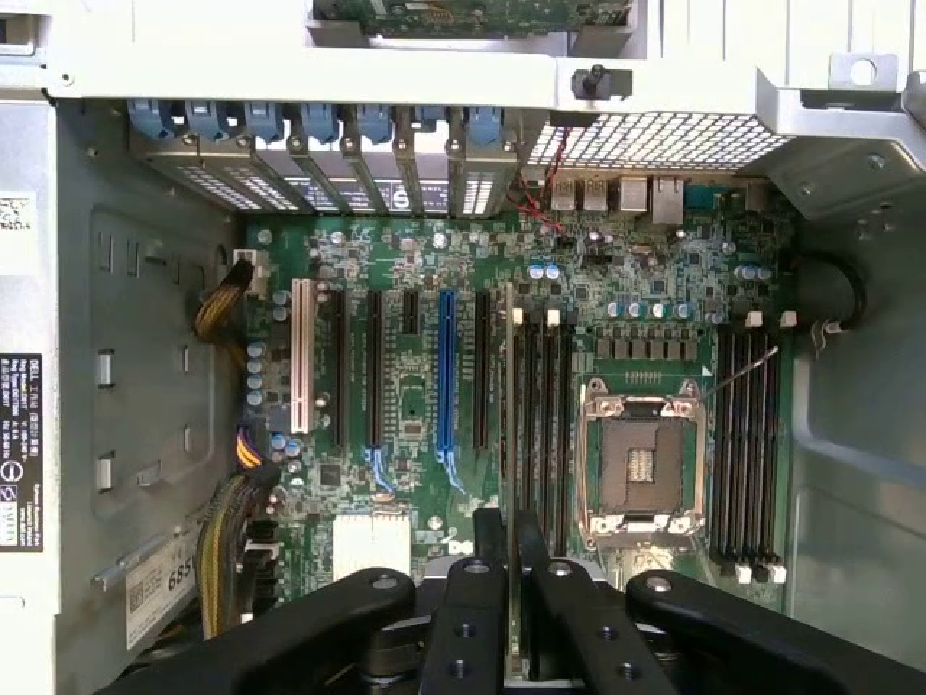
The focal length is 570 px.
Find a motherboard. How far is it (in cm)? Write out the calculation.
Position in the image: (638, 336)
Endpoints: (247, 388), (789, 398)
Span in the image = √((789 - 247)² + (398 - 388)²) = 542 px
True span ≈ 31.7 cm
Distance = focal length · true span / span in the image = 570 · 31.7 / 542 = 33.3 cm
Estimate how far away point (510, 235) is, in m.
0.331
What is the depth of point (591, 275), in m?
0.332
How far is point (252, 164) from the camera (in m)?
0.230
